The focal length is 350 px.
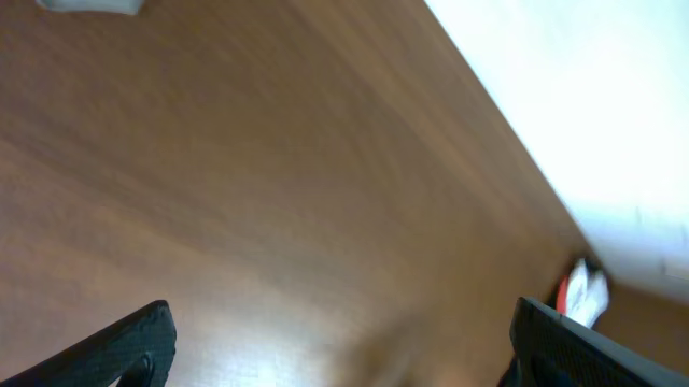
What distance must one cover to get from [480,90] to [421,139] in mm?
137

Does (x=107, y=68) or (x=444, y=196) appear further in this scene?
(x=444, y=196)

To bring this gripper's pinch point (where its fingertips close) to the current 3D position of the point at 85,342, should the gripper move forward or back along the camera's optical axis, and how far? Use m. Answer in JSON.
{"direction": "back", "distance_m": 0.026}

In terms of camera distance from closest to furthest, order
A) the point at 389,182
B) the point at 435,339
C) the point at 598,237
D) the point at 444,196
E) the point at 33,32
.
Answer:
1. the point at 33,32
2. the point at 389,182
3. the point at 444,196
4. the point at 435,339
5. the point at 598,237

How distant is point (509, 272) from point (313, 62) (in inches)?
20.63

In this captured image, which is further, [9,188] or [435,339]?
[435,339]

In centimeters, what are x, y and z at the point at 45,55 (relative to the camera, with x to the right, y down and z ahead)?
(-23.8, -11.0, 27.4)

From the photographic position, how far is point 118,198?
1.031 feet

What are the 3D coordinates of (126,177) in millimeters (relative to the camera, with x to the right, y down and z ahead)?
(-200, -15, 315)

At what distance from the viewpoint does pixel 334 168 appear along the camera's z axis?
424 mm

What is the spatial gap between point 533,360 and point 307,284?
36.4 cm

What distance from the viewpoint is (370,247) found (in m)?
0.472

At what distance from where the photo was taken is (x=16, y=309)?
0.948 ft

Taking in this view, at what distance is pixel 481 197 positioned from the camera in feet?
1.887

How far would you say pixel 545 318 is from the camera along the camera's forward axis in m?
0.081

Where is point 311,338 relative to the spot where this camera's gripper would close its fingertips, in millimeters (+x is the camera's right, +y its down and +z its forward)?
(-44, 150, 351)

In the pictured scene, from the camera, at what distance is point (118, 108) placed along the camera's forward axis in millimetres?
303

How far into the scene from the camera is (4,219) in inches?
10.88

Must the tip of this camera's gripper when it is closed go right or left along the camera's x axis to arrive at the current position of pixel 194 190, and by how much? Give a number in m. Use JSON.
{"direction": "left", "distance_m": 0.150}

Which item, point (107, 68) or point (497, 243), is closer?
point (107, 68)

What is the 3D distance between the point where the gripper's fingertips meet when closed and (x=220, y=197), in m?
0.296

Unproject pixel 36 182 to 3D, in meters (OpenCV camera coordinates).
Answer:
(-0.254, -0.010, 0.283)

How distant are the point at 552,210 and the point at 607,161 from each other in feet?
0.609

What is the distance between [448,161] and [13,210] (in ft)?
1.604

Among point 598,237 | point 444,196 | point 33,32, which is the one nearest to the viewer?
point 33,32

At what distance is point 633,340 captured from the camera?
82.5cm

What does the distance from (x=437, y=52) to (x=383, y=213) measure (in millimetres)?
233
